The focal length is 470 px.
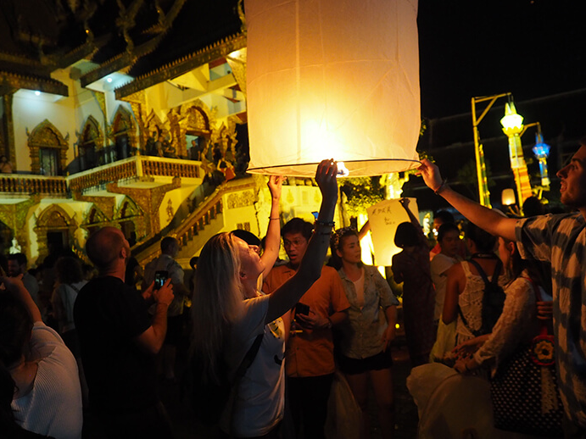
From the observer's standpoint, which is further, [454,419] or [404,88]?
[454,419]

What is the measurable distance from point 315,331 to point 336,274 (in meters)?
0.50

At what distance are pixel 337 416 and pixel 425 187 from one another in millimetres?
31433

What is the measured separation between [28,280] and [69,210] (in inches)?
515

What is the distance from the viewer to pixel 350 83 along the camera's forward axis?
2.05m

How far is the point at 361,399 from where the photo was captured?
3883 millimetres

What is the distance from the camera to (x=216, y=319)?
2.26m

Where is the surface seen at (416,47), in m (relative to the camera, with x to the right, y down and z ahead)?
(0.61, -0.84, 2.29)

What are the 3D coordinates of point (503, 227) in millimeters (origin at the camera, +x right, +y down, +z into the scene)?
(1029, 39, 2276)

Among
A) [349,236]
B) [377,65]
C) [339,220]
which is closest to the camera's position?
[377,65]

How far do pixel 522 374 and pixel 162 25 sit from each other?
15246mm

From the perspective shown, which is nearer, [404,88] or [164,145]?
[404,88]

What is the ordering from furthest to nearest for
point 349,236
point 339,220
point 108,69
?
point 108,69, point 339,220, point 349,236

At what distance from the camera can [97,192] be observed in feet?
56.7

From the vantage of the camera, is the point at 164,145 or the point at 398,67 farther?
the point at 164,145

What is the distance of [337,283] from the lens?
12.5 feet

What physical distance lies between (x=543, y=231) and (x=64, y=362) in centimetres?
229

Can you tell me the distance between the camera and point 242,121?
17561 mm

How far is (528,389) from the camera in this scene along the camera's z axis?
2567 millimetres

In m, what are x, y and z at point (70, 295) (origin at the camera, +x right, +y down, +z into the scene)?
(-2.55, 0.87, 5.51)

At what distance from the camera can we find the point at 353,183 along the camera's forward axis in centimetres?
1223

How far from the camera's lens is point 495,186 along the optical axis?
3280cm

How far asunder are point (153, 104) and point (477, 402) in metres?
15.8
